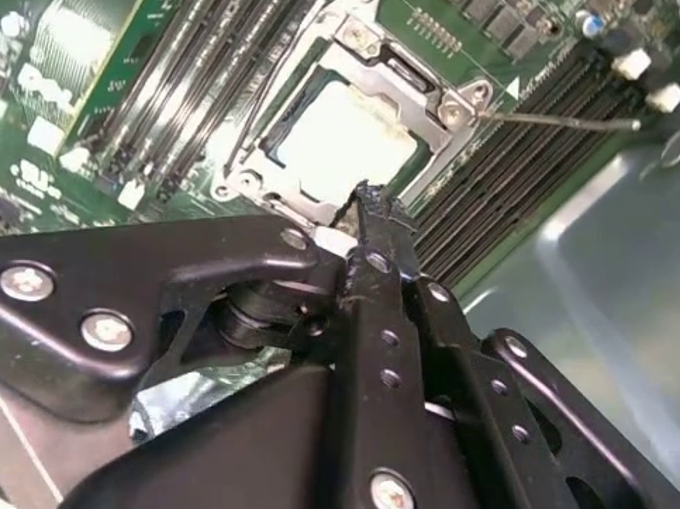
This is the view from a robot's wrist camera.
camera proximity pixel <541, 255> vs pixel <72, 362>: Pixel <72, 362>
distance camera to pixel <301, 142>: 21 cm
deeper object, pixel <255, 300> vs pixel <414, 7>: Pixel <414, 7>
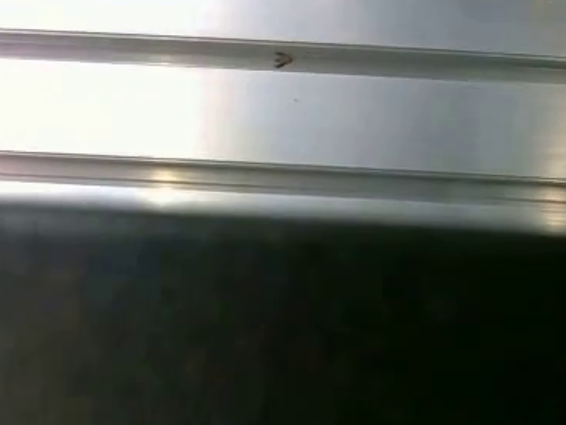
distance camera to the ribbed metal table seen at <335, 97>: 20 cm
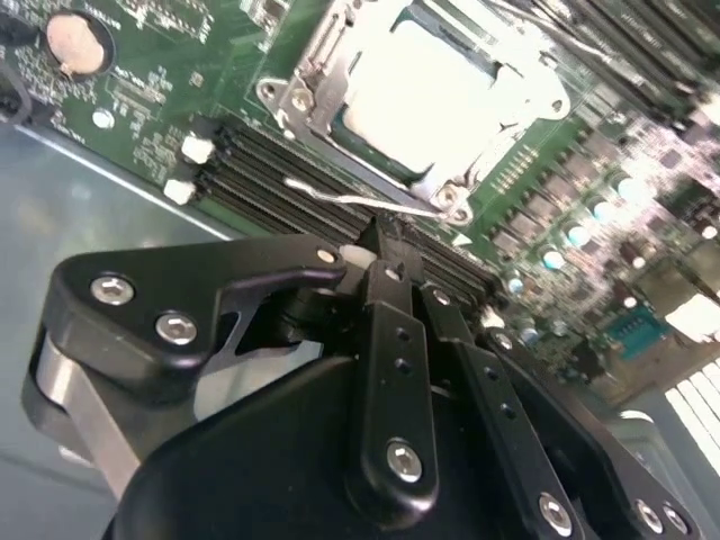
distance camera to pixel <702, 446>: 18 cm
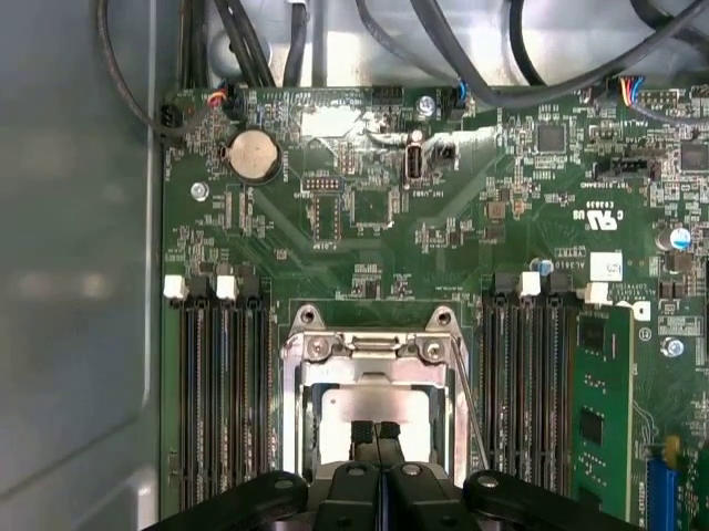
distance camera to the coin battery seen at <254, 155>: 18 cm
